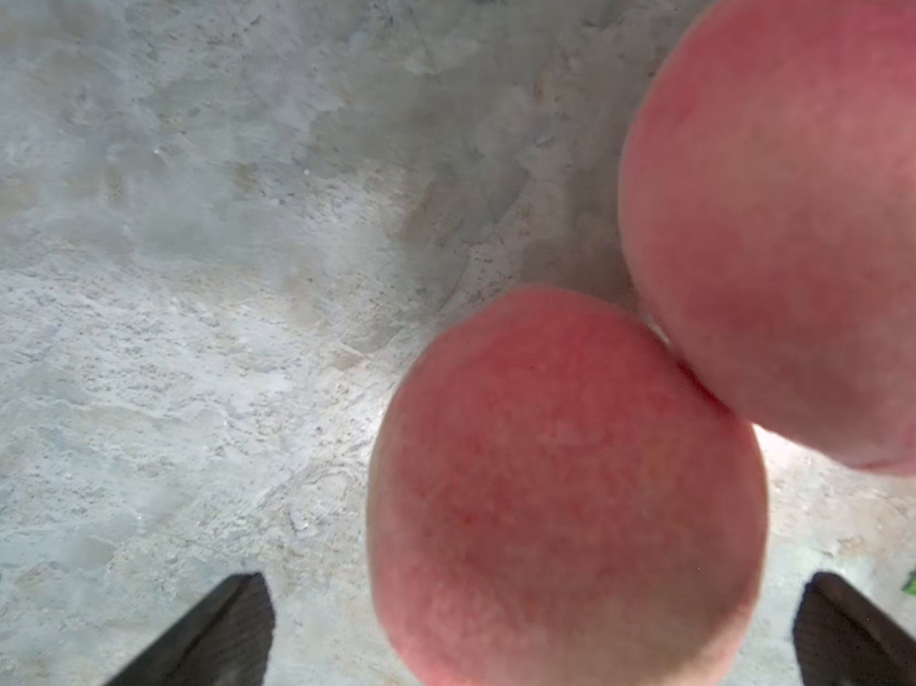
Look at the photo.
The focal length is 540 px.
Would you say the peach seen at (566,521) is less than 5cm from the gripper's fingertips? Yes.
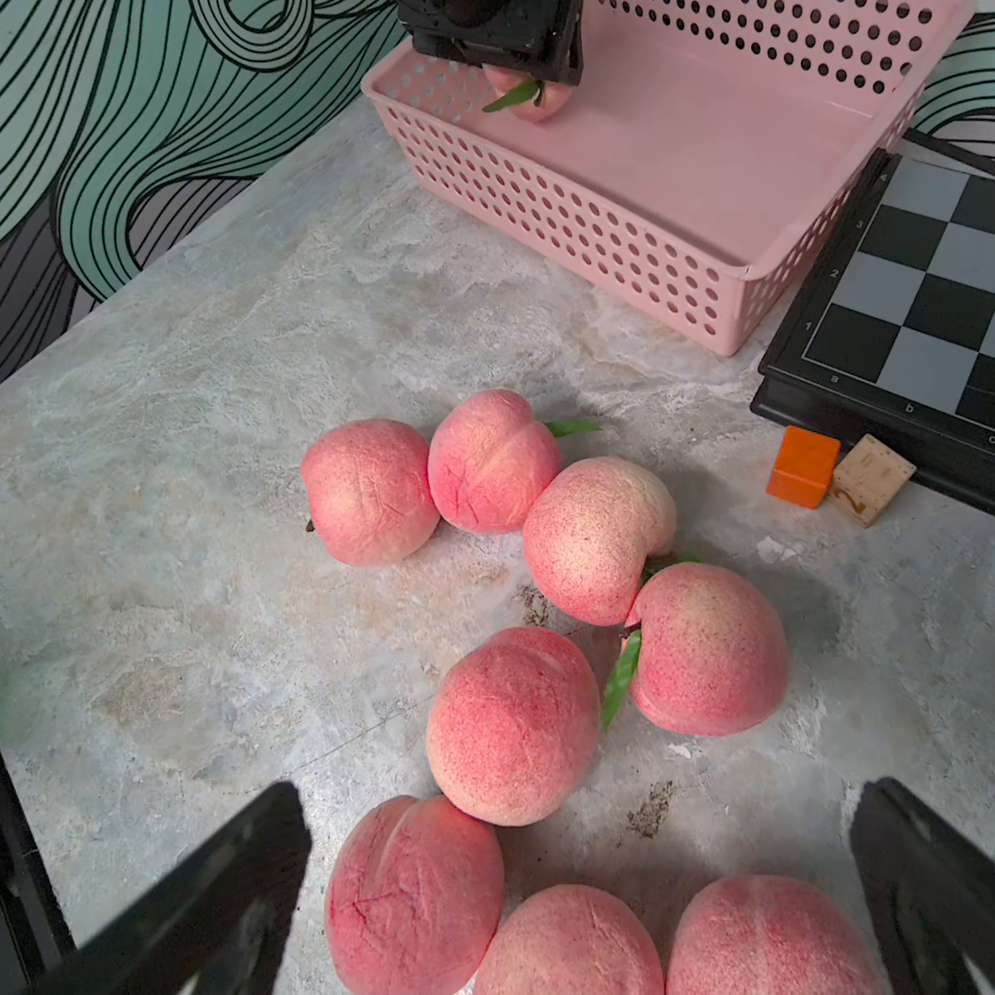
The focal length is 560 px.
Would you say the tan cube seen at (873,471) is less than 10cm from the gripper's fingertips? No.
